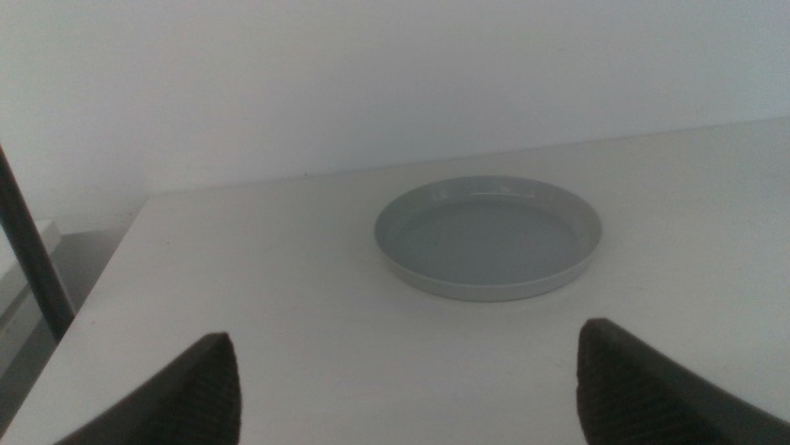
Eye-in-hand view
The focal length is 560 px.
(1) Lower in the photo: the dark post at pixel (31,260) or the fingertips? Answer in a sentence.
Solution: The fingertips are lower in the photo.
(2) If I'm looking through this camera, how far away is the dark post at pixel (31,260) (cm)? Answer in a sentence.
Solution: Relative to the camera, the dark post at pixel (31,260) sits at a depth of 40.1 cm.
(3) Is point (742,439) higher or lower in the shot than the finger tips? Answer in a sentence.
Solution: In the shot, point (742,439) appears lower than the finger tips.
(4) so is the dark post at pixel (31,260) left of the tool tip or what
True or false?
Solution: true
